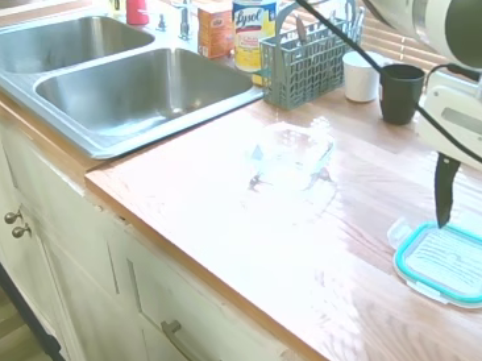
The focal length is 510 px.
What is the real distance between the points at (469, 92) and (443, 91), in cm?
2.8
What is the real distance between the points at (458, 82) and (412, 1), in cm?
15.0
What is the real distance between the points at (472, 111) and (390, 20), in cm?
13.3
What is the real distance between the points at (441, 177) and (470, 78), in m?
0.119
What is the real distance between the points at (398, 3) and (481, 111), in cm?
15.1
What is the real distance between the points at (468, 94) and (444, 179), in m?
0.108
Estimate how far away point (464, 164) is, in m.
0.570
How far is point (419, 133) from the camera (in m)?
0.578
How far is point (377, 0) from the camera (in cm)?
47.4
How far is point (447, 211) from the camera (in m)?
0.590
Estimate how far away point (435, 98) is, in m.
0.549
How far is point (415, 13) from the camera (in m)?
0.420
